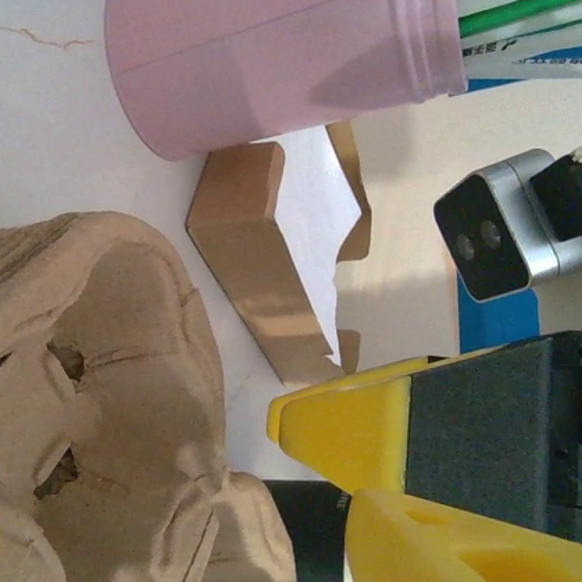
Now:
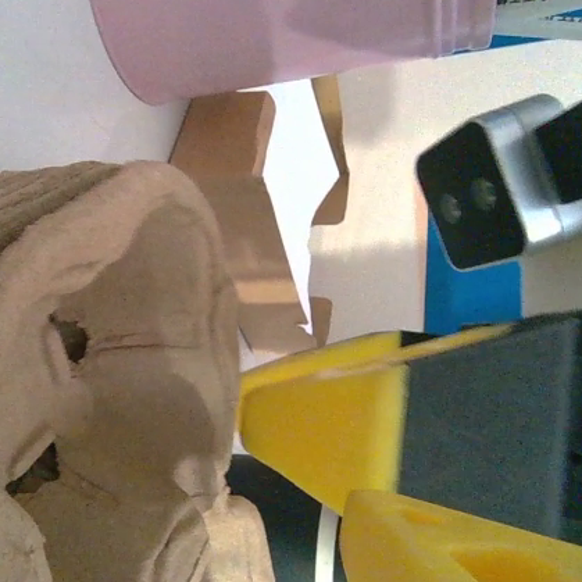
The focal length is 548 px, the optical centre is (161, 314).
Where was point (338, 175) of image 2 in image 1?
[360, 213]
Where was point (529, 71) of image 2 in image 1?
[543, 104]
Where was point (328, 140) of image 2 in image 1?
[347, 182]
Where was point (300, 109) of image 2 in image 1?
[314, 154]
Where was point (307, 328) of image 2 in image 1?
[334, 358]
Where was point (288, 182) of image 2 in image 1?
[308, 223]
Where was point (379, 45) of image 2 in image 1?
[366, 97]
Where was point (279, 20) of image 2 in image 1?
[275, 82]
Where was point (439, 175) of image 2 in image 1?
moved
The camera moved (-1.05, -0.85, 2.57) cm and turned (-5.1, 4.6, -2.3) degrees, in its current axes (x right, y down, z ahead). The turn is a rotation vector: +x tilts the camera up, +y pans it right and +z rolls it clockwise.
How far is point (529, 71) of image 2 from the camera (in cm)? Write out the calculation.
Match in image 1: (543, 104)
Lens distortion: small
With the camera's turn undone = (543, 104) rotated by (5.1, -4.6, 2.3) degrees = (502, 73)
Shift in x = 502 - 529 = -27 px
Pixels from centre = 502 - 161 = 341 px
Depth = (focal length × move right - pixels from centre × move ahead) / shift = (548 × (-1.05) - 341 × 2.57) / (-27) = (-575.4 - 876.37) / (-27) = -1451.77 / (-27) = 53.8 cm
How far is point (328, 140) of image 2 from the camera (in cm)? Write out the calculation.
Match in image 1: (347, 182)
Lens distortion: small
With the camera's turn undone = (347, 182) rotated by (5.1, -4.6, 2.3) degrees = (309, 140)
Shift in x = 309 - 328 = -19 px
Pixels from centre = 309 - 161 = 148 px
Depth = (focal length × move right - pixels from centre × move ahead) / shift = (548 × (-1.05) - 148 × 2.57) / (-19) = (-575.4 - 380.36) / (-19) = -955.76 / (-19) = 50.3 cm
